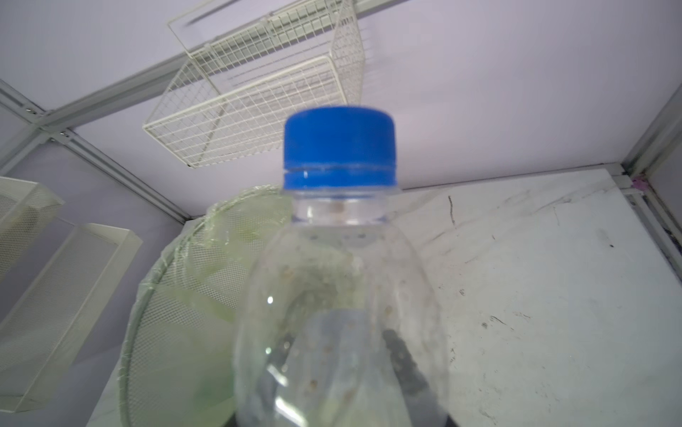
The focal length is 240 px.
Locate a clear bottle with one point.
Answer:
(339,295)

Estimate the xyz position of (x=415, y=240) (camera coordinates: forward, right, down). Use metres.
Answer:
(0.510, 0.166, 0.066)

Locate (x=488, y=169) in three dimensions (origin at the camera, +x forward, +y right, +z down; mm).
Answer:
(522, 331, -76)

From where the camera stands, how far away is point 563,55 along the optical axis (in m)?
0.340

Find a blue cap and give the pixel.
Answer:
[339, 144]

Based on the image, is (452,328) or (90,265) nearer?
(452,328)

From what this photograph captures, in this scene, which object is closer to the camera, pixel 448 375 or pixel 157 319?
pixel 157 319

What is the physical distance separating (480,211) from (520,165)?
130 millimetres

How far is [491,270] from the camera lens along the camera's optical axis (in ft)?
1.414

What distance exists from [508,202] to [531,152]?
10.1 cm

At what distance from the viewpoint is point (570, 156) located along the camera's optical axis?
472 millimetres

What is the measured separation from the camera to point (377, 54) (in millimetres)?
367

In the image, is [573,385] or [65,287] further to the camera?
[65,287]

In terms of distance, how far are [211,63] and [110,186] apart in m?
0.543

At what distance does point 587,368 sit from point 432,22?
492mm

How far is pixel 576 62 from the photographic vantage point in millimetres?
345

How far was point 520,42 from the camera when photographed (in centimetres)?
33.3

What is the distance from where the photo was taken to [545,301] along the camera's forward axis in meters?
0.382

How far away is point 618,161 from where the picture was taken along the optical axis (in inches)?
18.48
